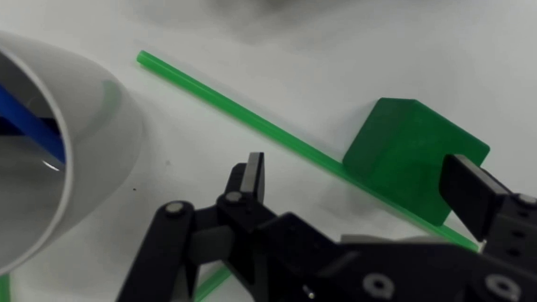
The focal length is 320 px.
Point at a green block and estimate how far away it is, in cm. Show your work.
Location: (405, 139)
Opposite edges: (387, 198), (440, 115)
Apparent size = sqrt((440 - 387)**2 + (198 - 115)**2) = 98 px
Actual size ~ 5.0 cm
Depth = focal length * actual size / apparent size = 320 * 5.0 / 98 = 16.3 cm
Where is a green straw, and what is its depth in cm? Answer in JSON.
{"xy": [156, 65], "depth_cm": 19.4}
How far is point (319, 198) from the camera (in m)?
0.215
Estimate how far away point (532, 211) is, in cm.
10.9
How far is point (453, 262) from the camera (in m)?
0.081
